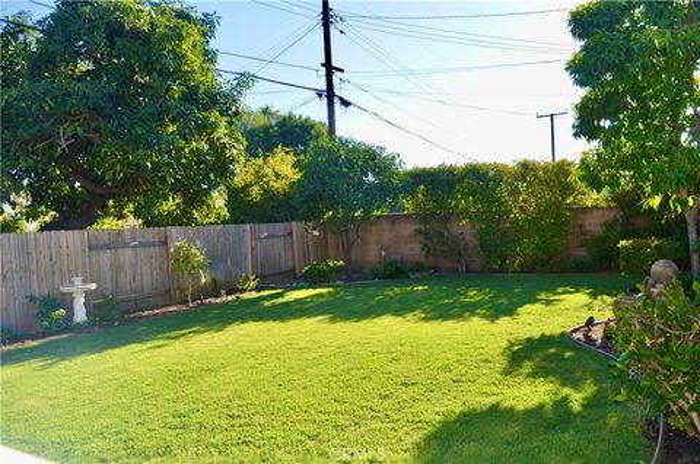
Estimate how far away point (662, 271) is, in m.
5.83
